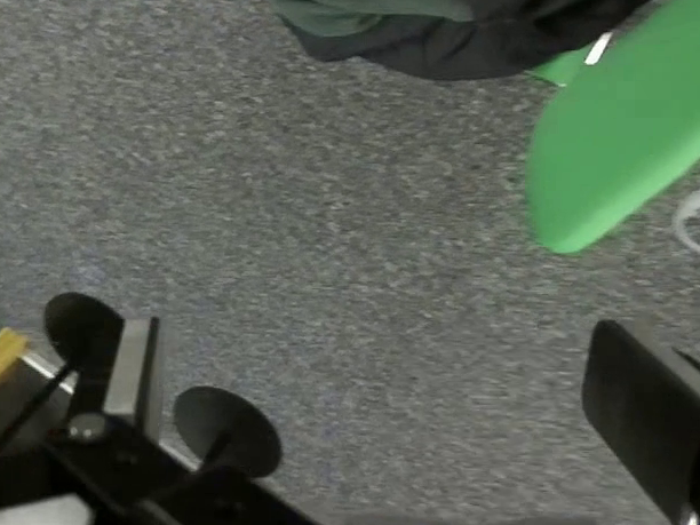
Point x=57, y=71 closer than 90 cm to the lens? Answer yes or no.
no
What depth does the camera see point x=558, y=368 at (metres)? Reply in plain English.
The camera is separated from point x=558, y=368 by 1.725 m.
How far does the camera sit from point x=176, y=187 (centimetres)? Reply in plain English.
The range from the camera to point x=176, y=187 is 178.3 cm.
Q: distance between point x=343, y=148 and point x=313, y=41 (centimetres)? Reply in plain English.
As the crow flies, point x=343, y=148 to point x=313, y=41 is 65.5 cm.
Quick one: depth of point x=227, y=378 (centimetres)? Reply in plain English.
The distance from the camera to point x=227, y=378 is 208.9 cm.
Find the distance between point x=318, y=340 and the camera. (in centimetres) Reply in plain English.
Point x=318, y=340 appears at a camera distance of 190.6 cm.
